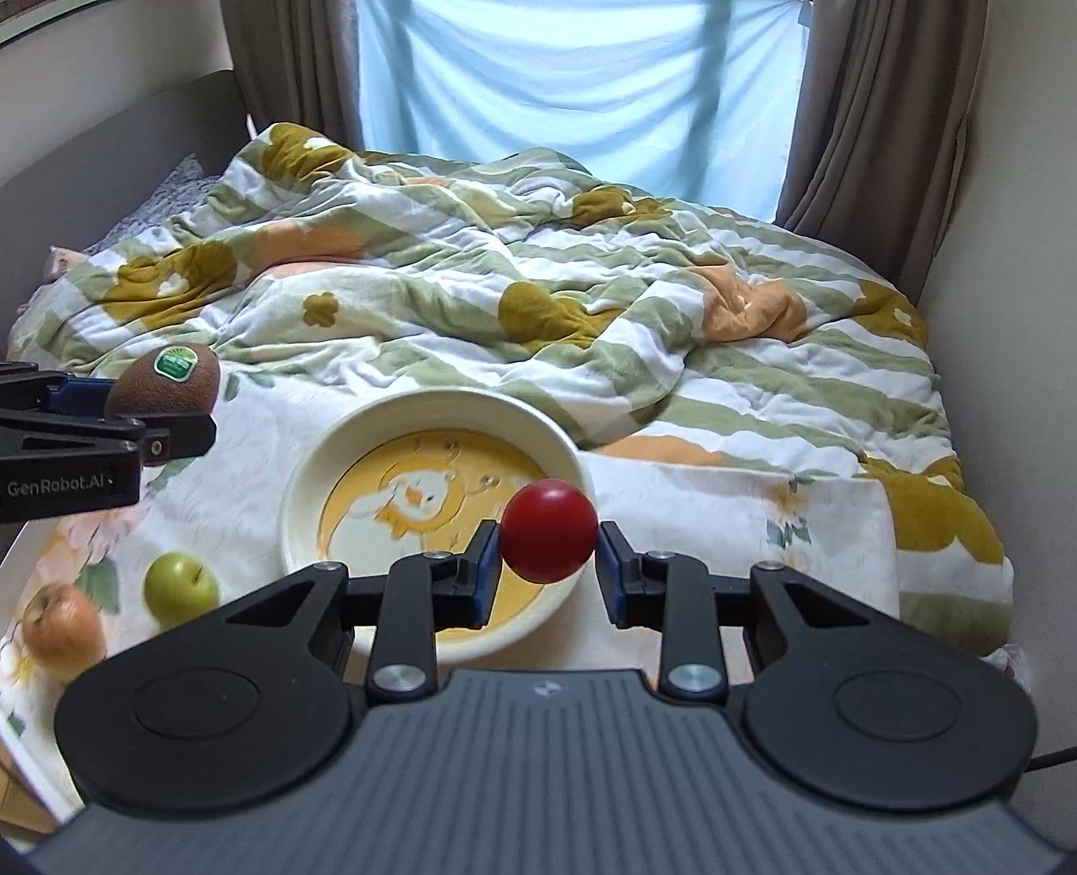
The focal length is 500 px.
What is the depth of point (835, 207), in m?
1.045
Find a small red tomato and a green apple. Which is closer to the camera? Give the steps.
Small red tomato: at (547, 523), depth ≈ 12.8 cm
Green apple: at (181, 590), depth ≈ 22.5 cm
Compare the depths: 12.8 < 22.5
Answer: small red tomato
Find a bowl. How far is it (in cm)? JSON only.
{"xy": [405, 478], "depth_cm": 33.4}
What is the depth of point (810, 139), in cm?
97.9
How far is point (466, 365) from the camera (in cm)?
69.6
